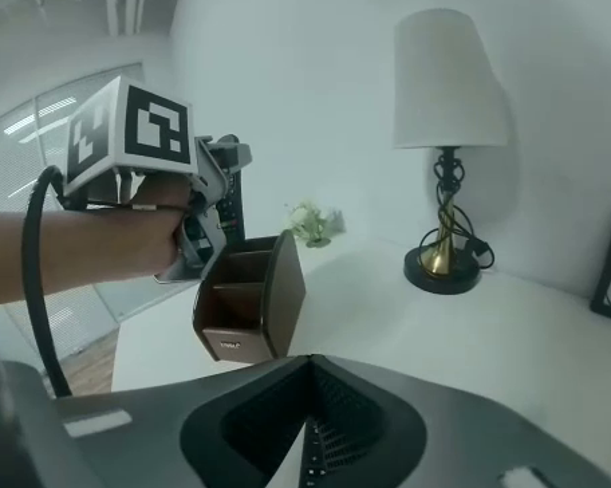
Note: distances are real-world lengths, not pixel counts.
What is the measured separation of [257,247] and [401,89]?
297mm

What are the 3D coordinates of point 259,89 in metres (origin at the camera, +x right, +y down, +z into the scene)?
(-0.168, -0.556, 0.628)

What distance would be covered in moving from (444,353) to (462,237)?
193mm

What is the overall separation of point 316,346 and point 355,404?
188 mm

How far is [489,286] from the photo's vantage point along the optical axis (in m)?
0.255

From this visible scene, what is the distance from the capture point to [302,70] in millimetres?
456

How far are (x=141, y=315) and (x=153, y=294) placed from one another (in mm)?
1914

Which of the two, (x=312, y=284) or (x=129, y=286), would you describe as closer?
(x=312, y=284)

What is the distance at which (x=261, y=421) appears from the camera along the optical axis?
6.3 centimetres

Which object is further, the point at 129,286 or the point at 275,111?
the point at 129,286

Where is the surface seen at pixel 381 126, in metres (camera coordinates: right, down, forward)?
(0.153, -0.243, 0.372)

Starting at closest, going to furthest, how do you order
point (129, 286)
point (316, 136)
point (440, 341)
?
point (440, 341)
point (316, 136)
point (129, 286)

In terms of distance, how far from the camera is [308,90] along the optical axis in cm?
47.2

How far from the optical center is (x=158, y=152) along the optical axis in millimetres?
111

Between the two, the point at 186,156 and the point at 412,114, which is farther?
the point at 412,114

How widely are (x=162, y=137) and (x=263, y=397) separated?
0.528 feet

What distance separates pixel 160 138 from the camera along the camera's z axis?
0.365ft

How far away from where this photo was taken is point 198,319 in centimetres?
22.0

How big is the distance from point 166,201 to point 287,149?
1.864 feet

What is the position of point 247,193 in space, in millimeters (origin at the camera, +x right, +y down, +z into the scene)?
(-307, -267, 1040)

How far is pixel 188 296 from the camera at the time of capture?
40.6cm

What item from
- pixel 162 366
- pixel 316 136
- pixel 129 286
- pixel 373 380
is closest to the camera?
pixel 373 380

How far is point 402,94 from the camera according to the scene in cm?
22.3
